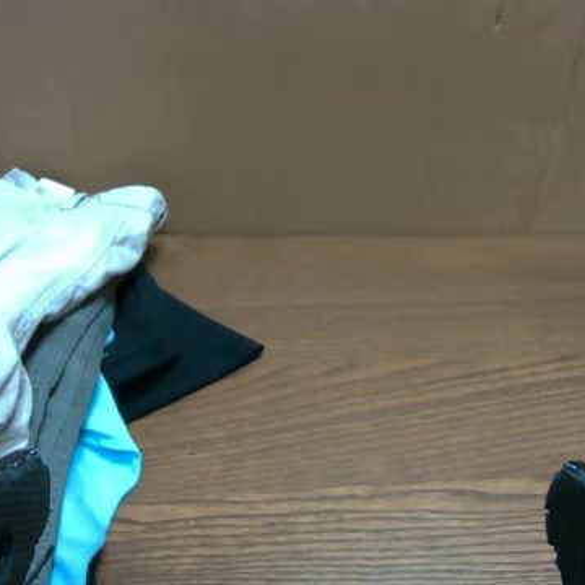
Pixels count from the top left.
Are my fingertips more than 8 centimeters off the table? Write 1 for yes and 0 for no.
1.

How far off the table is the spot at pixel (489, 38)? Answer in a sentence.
It's 21.9 centimeters up.

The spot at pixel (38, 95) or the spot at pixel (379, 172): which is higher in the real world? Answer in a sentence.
The spot at pixel (38, 95) is higher.

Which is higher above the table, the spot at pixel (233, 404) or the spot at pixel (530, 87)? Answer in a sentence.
It's the spot at pixel (530, 87).

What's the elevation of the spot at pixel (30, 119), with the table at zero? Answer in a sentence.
Its height is 12.8 centimeters.

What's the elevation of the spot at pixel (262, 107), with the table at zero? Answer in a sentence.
It's 14.4 centimeters up.

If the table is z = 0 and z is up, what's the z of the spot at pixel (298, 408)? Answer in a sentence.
Its height is 0.0 centimeters.

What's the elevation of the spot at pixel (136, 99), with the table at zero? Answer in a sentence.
It's 15.0 centimeters up.

